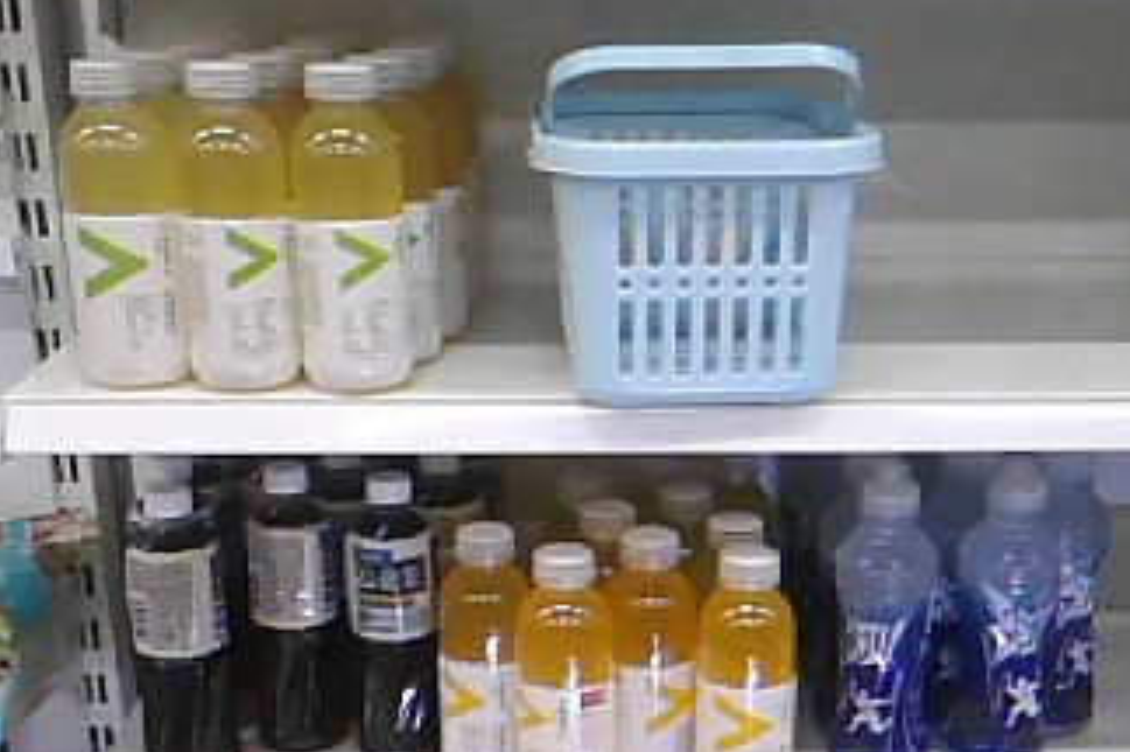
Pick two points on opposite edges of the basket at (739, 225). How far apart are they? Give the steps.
Real size: about 16.3 cm
Endpoints: (558, 225), (848, 225)
Size in the image = 848 - 558 = 290 px
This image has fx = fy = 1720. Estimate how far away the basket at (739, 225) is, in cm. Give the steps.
Distance = focal length * real size / size in the image = 1720 * 16.3 / 290 = 96.7 cm
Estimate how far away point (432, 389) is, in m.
1.049
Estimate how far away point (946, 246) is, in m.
1.352
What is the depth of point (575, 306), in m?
0.988
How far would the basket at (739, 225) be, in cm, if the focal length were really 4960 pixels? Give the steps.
Distance = focal length * real size / size in the image = 4960 * 16.3 / 290 = 278.8 cm
